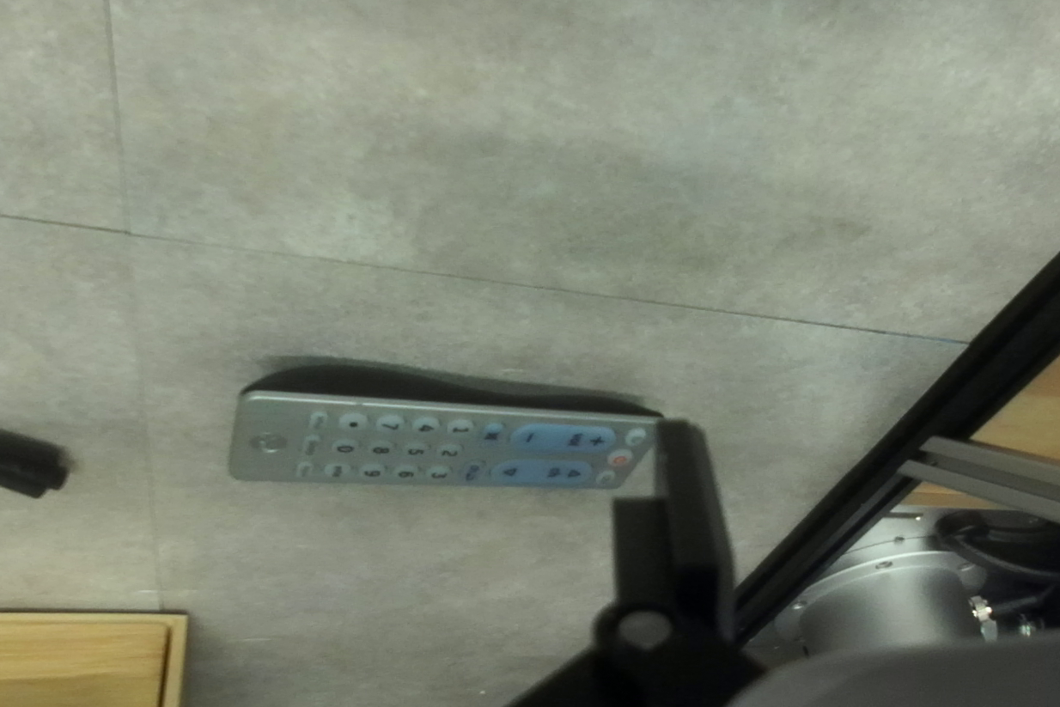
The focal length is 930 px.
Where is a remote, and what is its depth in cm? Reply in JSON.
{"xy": [340, 423], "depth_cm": 30.3}
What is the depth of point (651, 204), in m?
0.28
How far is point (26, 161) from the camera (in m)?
0.24
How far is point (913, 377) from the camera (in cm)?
38.2
